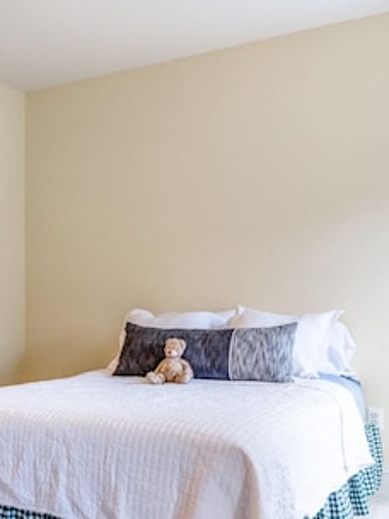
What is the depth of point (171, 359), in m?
3.04
